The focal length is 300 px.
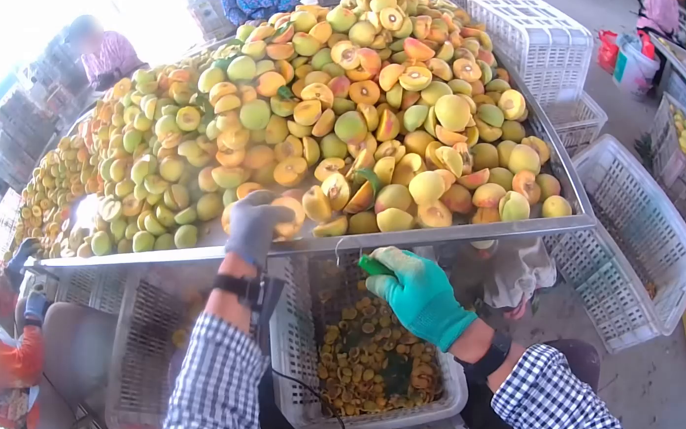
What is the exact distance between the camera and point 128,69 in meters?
1.415

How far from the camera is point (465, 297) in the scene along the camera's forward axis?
0.772m

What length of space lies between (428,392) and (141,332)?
2.719 feet

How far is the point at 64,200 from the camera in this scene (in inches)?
32.82

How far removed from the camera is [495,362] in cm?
25.4

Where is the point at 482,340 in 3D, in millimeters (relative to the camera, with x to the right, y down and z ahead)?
(146, 126, 270)

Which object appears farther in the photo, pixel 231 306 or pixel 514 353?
pixel 231 306

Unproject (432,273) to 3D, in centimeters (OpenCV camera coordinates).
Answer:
(9.6, 6.2, 31.2)

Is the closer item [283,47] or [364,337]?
[283,47]

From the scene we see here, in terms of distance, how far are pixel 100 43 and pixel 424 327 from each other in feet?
7.714

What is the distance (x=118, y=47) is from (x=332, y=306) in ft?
6.683

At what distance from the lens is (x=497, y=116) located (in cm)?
54.2

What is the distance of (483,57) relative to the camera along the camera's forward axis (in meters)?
0.636

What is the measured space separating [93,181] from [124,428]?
838mm

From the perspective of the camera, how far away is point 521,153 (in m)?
0.473

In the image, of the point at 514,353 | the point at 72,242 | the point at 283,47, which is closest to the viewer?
the point at 514,353

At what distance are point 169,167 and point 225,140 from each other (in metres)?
0.162

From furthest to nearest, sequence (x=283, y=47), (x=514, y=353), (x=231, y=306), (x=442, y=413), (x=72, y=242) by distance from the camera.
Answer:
(x=72, y=242) > (x=283, y=47) > (x=442, y=413) > (x=231, y=306) > (x=514, y=353)

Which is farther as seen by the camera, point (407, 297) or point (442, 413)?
point (442, 413)

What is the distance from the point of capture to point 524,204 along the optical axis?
419mm

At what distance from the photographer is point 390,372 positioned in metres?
0.699

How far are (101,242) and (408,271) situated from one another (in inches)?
29.12

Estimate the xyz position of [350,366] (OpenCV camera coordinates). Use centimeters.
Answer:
(2.4, 40.0, 73.1)
